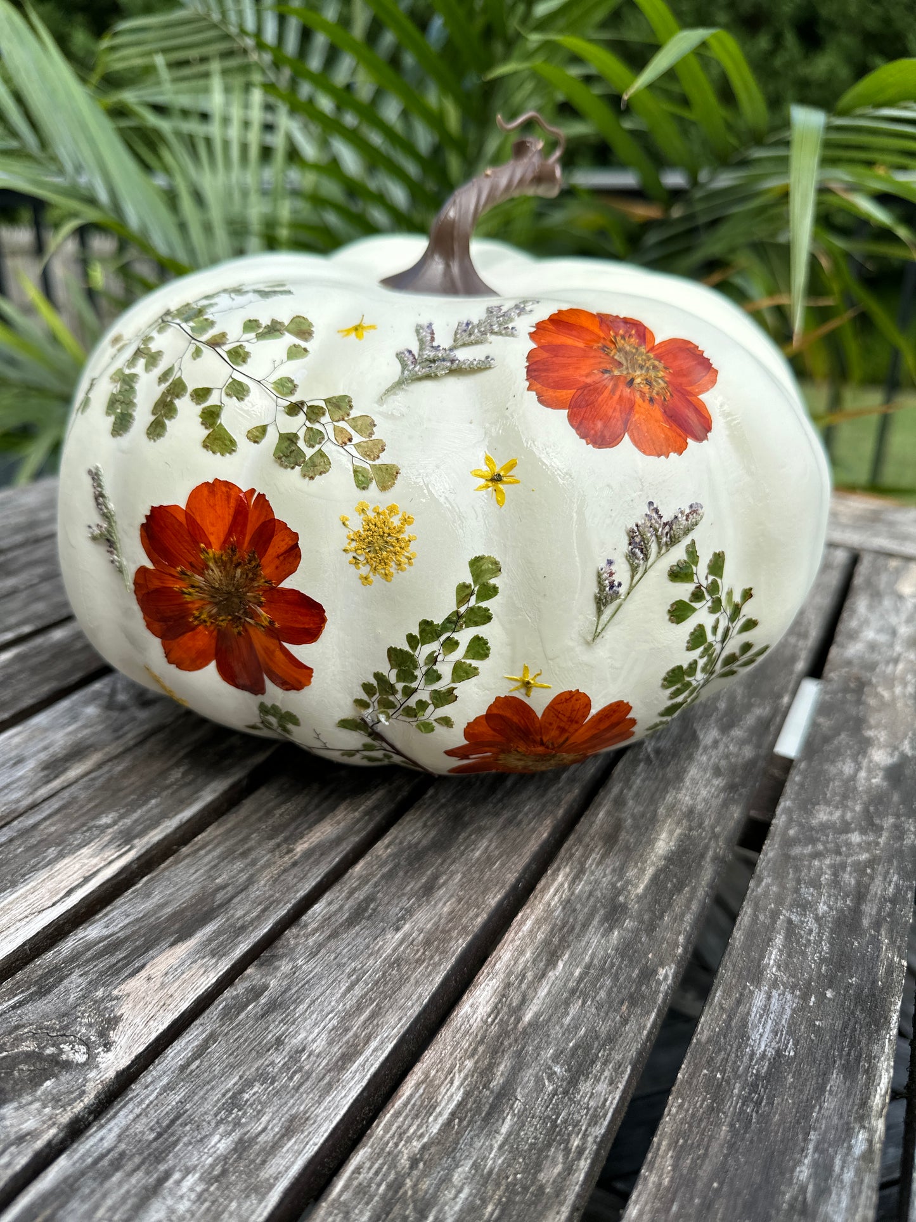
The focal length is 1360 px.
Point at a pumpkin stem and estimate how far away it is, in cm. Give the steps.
Pixel: (470, 205)
Opposite edges: (416, 291), (553, 127)
Size in pixels = √((553 − 416)² + (291 − 127)²) = 214 px
True size ≈ 6.9 cm
Depth = focal length × true size / size in pixels = 1360 × 6.9 / 214 = 43.9 cm
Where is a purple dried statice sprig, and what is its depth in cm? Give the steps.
Pixel: (461, 338)
Opposite edges: (381, 394), (536, 303)
Size in pixels = √((536 − 381)² + (394 − 303)²) = 180 px
True size ≈ 5.1 cm
Depth = focal length × true size / size in pixels = 1360 × 5.1 / 180 = 38.5 cm
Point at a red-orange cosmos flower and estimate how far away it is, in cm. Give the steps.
Pixel: (226, 589)
Opposite edges: (180, 506), (284, 689)
Size in pixels = √((284 − 180)² + (689 − 506)²) = 210 px
True size ≈ 6.0 cm
Depth = focal length × true size / size in pixels = 1360 × 6.0 / 210 = 38.9 cm
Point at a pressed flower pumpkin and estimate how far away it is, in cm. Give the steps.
Pixel: (383, 519)
Opposite edges: (66, 495), (823, 501)
Size in pixels = √((823 − 66)² + (501 − 495)²) = 757 px
True size ≈ 21.7 cm
Depth = focal length × true size / size in pixels = 1360 × 21.7 / 757 = 39.0 cm
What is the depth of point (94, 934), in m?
0.357
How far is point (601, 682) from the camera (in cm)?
38.7
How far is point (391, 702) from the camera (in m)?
0.386
